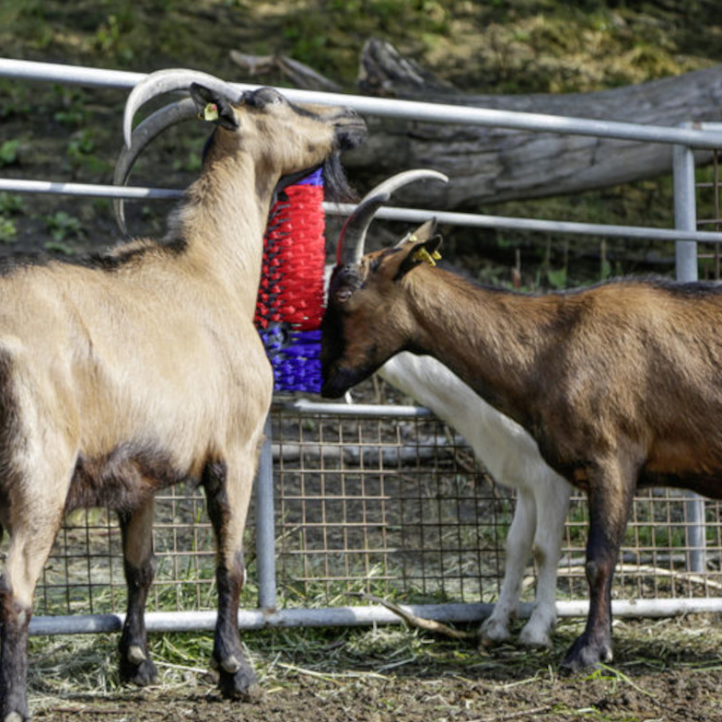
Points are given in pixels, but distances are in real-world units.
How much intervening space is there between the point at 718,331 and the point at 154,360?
2498mm

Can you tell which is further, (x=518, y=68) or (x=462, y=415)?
(x=518, y=68)

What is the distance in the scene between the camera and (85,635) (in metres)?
6.23

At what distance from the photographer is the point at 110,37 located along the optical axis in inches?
544

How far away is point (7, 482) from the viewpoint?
436 centimetres

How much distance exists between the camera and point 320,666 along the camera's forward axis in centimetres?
587

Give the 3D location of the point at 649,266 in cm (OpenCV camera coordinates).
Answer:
(247, -81, 1197)

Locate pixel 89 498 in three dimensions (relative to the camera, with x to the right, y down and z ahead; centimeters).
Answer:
(-89, 45, 466)

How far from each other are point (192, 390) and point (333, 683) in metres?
1.45

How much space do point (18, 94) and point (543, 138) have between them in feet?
17.7

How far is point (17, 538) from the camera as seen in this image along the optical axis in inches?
172

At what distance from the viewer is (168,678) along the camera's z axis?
18.5 feet

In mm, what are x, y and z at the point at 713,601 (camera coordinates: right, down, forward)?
(1716, 1173, 6795)

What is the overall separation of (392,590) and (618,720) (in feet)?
7.16

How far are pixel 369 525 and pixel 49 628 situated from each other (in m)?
1.64

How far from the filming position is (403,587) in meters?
7.09

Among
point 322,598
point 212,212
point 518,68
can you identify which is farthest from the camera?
point 518,68

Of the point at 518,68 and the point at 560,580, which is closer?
the point at 560,580

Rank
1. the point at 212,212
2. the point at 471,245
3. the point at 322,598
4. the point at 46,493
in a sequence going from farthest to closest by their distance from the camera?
the point at 471,245 → the point at 322,598 → the point at 212,212 → the point at 46,493

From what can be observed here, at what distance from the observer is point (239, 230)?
553 centimetres

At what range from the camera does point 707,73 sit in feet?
32.1

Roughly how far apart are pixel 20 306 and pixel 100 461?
22.5 inches

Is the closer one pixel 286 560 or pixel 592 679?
pixel 592 679
